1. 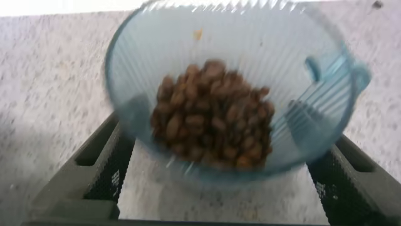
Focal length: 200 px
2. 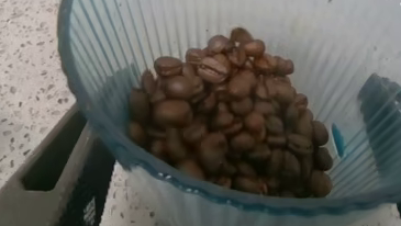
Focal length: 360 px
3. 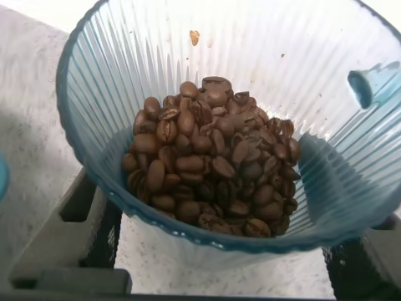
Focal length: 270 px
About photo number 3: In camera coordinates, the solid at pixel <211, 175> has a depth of 107 millimetres.
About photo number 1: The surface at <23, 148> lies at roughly 166 millimetres from the camera.
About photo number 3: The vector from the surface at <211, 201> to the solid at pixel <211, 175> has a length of 10 millimetres.
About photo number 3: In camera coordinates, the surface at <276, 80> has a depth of 139 millimetres.
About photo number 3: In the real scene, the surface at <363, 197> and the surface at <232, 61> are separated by 87 millimetres, point to point.
